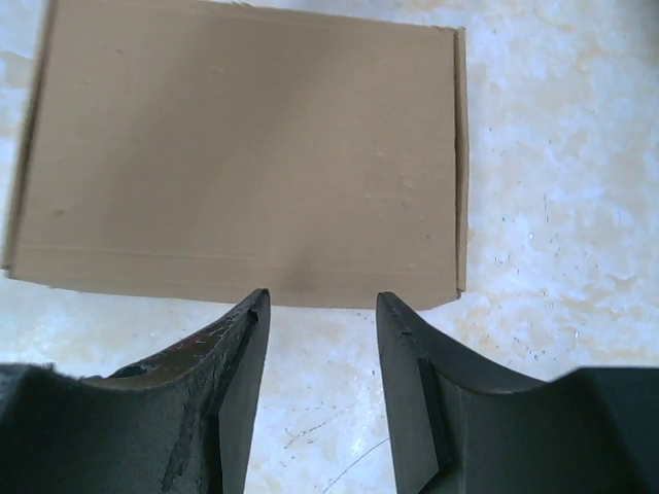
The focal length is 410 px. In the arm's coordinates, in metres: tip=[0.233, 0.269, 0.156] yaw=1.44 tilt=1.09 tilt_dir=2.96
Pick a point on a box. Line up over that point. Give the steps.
Box: at (218, 151)
Where the gripper would land: (299, 322)
Offset right in the picture ~ -0.053 m
Offset up in the picture ~ 0.095 m
Picture right, in the arm's axes = (cos(yaw), sin(yaw)) = (cos(1.44), sin(1.44)) = (0.130, 0.991)
Picture up, in the arm's axes = (-sin(yaw), cos(yaw)) = (-0.991, 0.130)
Move = offset right * picture right + offset up * picture up = -0.053 * (0.130, 0.991) + 0.095 * (-0.991, 0.130) = (-0.101, -0.040) m
Goal = tip + move = (0.233, 0.269) + (-0.101, -0.040) = (0.132, 0.229) m
Length of the move = sqrt((-0.101)**2 + (-0.040)**2) = 0.109 m
Already lined up (within 0.02 m)? 0.109 >= 0.02, so no
